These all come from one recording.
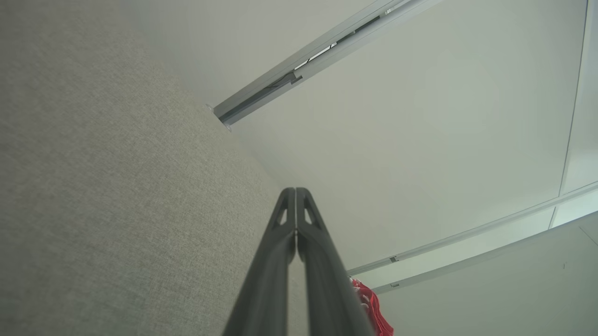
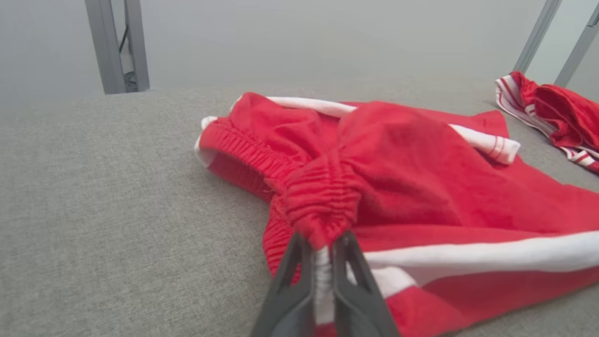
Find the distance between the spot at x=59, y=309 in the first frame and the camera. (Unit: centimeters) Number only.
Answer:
11.4
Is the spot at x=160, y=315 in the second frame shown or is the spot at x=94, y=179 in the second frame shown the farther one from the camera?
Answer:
spot at x=94, y=179 in the second frame shown
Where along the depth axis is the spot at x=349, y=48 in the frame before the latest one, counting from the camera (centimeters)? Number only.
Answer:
59.3
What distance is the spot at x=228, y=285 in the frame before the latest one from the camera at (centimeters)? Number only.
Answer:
22.5
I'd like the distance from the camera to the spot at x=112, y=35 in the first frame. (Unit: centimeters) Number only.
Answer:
24.3
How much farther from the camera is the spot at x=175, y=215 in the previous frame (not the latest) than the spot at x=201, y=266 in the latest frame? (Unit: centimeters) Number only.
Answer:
3.2
